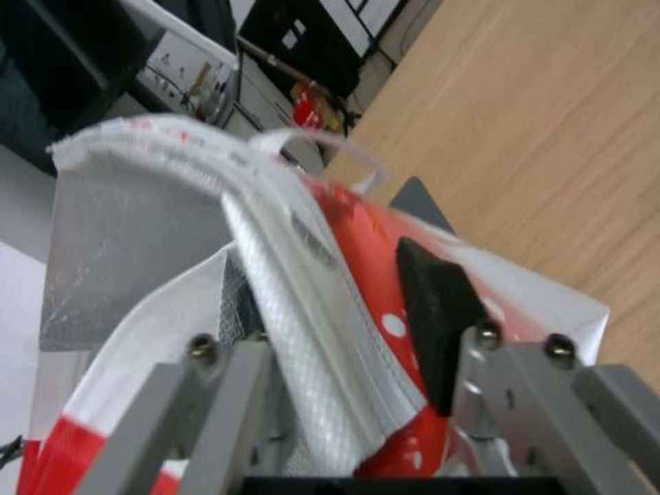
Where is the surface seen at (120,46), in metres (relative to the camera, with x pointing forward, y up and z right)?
(0.896, 0.419, -0.573)

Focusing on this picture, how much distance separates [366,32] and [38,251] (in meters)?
2.360

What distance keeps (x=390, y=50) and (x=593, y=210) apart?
236.6cm

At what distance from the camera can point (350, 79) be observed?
2.612m

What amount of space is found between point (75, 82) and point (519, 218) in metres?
0.891

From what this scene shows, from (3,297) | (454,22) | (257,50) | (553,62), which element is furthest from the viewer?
(257,50)

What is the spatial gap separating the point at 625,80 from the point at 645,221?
10.7cm

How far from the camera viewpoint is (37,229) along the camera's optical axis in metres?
0.696

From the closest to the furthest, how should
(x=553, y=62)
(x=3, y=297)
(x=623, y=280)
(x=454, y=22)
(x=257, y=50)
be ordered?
1. (x=623, y=280)
2. (x=553, y=62)
3. (x=454, y=22)
4. (x=3, y=297)
5. (x=257, y=50)

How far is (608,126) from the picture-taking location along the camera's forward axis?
27.8cm

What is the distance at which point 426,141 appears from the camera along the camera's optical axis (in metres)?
0.463

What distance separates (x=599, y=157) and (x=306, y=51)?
2430mm

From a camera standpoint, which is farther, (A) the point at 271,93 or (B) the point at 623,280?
(A) the point at 271,93

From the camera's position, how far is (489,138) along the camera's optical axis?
14.79 inches

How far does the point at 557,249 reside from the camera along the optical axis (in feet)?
0.903

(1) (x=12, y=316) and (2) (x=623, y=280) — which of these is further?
(1) (x=12, y=316)

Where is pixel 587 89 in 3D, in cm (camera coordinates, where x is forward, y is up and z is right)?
(30.5, 11.3, 23.7)

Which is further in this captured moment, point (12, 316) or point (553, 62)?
point (12, 316)

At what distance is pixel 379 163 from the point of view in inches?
21.08

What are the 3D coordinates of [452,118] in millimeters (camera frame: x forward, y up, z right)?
(440, 132, 160)

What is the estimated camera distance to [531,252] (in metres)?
0.291

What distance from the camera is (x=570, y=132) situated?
302 mm

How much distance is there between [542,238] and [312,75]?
247.8 cm
